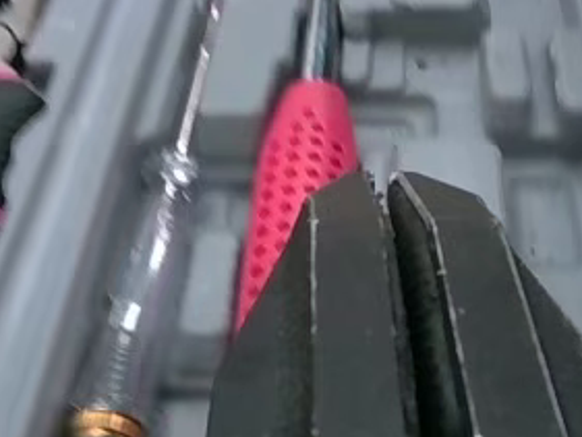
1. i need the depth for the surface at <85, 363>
15.2 centimetres
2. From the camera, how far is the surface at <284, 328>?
6.7 centimetres
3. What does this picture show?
It shows a close, blurry view of dark gripper jaws over a pink-handled tool and a clear, shaft-like object in a grey moulded case.
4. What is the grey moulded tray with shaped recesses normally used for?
It is normally used to store tools and keep each one in its place.
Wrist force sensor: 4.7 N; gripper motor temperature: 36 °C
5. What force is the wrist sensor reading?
4.7 N
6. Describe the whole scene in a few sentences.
A grey moulded plastic case or tray fills the background, with a tool lying in it that has a pink, dimpled handle and a metal shaft. To its left is a clear, shiny object with a copper-coloured part at the bottom. Dark gripper jaws reach in from the bottom of the view, and the picture is rather blurry.
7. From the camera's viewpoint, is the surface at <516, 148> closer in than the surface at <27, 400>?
No
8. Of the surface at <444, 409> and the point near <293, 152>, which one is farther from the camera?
The point near <293, 152>
